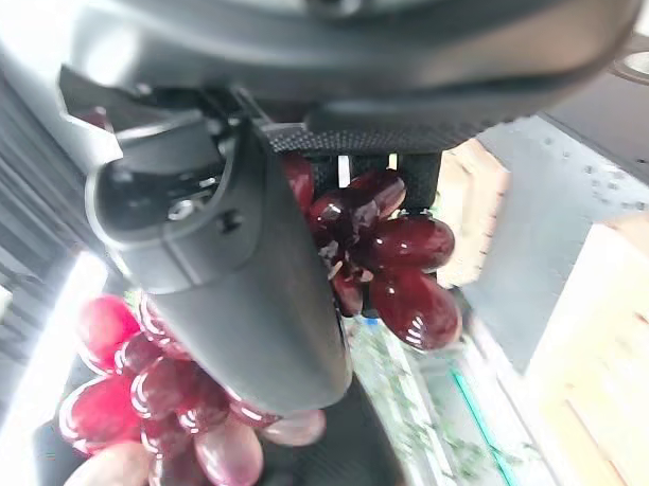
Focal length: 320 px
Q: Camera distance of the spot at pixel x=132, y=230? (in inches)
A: 2.1 in
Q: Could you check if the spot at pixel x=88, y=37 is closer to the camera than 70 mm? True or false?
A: true
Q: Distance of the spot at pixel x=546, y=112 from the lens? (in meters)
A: 0.566 m
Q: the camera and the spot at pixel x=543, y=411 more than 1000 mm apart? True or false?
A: false
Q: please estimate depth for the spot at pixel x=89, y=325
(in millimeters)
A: 112 mm
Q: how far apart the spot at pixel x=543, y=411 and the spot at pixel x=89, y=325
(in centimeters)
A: 71.5 cm
